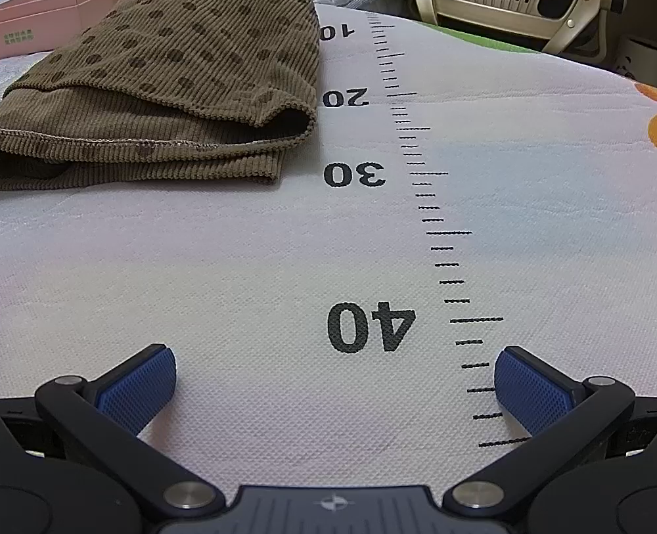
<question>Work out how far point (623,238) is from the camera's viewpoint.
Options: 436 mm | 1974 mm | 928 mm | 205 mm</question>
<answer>205 mm</answer>
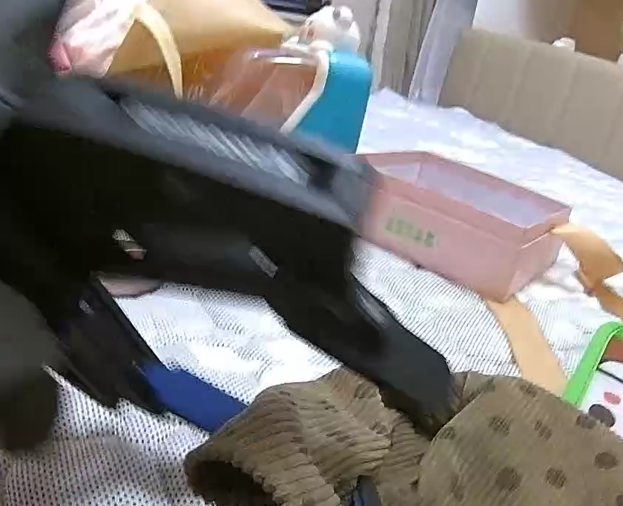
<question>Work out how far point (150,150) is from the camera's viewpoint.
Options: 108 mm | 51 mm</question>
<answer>108 mm</answer>
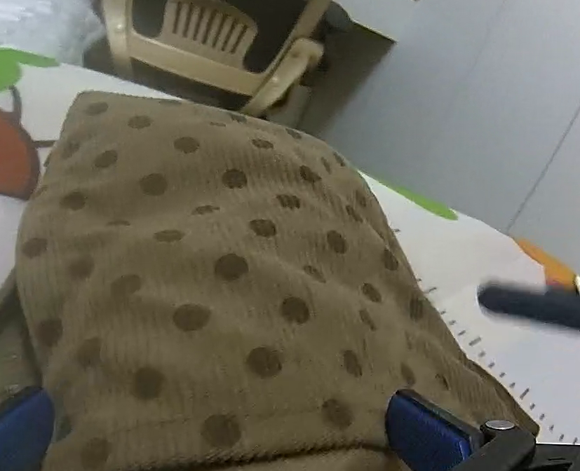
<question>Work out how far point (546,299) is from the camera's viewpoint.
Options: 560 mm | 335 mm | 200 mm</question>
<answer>200 mm</answer>
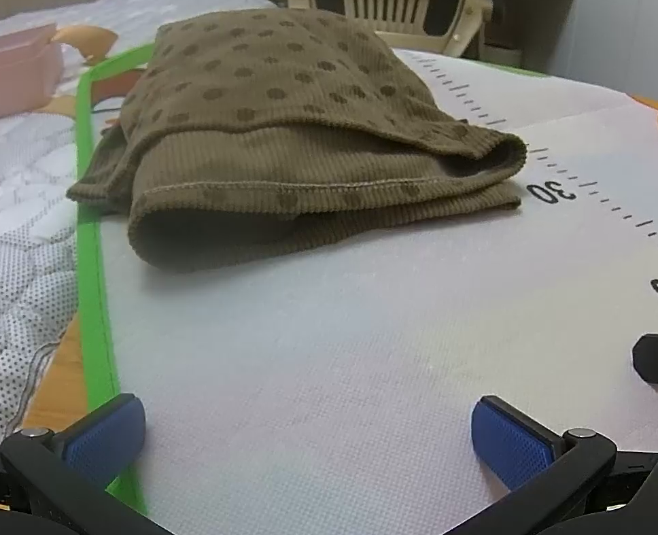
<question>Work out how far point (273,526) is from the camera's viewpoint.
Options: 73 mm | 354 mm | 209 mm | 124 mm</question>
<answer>124 mm</answer>
